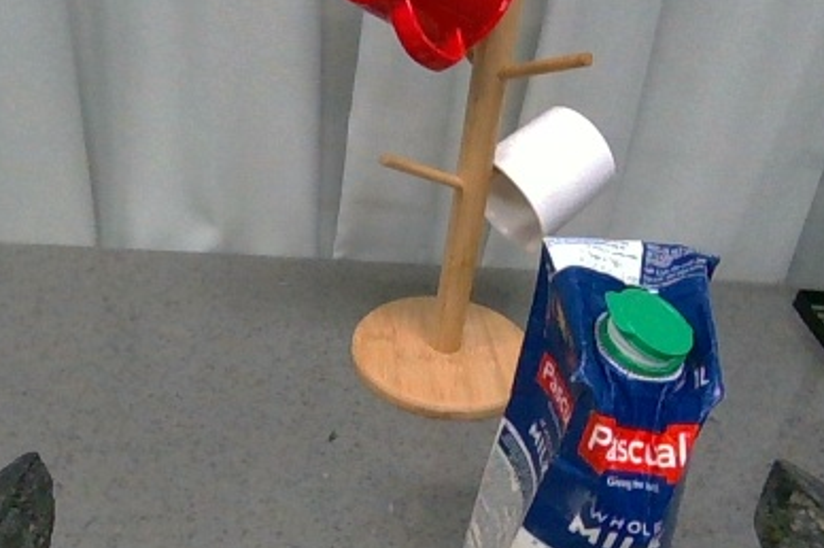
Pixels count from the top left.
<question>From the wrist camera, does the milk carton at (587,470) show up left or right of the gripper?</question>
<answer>right</answer>
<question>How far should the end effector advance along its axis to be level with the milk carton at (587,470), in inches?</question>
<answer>5.9 inches</answer>
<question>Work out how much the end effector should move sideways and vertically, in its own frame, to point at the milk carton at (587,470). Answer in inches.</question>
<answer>3.3 inches right, then 4.7 inches down</answer>
